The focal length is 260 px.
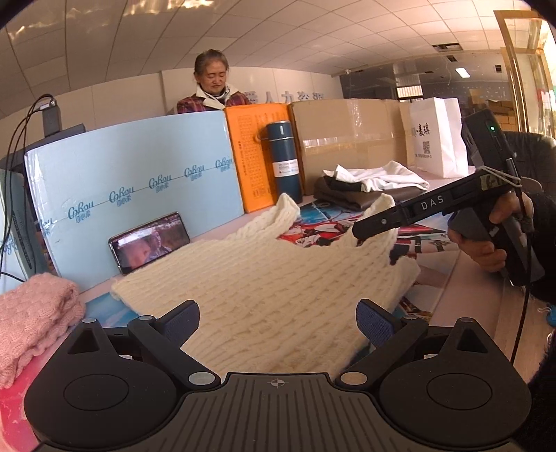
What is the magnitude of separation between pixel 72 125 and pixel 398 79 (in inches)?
248.97

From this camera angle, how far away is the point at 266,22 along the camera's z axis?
8.159 feet

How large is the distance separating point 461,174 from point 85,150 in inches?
38.87

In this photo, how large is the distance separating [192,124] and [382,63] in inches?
230.08

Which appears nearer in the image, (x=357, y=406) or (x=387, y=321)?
(x=357, y=406)

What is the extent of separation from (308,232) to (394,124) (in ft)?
1.998

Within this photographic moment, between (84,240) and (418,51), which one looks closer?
(84,240)

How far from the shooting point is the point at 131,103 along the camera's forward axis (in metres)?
3.137

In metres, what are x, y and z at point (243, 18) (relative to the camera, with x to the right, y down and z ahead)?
(-0.441, -2.687, 2.285)

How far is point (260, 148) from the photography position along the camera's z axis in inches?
26.07

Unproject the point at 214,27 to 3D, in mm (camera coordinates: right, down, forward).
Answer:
(-805, -2642, 2349)

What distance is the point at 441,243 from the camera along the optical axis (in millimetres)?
305

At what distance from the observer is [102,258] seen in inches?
15.73

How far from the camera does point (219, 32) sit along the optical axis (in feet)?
8.320

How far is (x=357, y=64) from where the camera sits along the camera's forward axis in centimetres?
451.6

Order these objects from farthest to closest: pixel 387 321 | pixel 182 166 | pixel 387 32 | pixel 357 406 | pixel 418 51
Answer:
pixel 418 51, pixel 387 32, pixel 182 166, pixel 387 321, pixel 357 406

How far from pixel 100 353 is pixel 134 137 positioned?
0.485 m

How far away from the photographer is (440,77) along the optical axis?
3.977 metres

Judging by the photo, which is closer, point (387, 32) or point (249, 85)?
point (387, 32)

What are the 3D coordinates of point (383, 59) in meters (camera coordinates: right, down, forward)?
(2.187, -3.771, 4.163)

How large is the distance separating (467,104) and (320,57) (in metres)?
3.205

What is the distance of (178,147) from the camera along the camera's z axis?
19.66 inches

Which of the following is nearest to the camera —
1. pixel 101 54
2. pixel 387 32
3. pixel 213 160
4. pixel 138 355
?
pixel 138 355
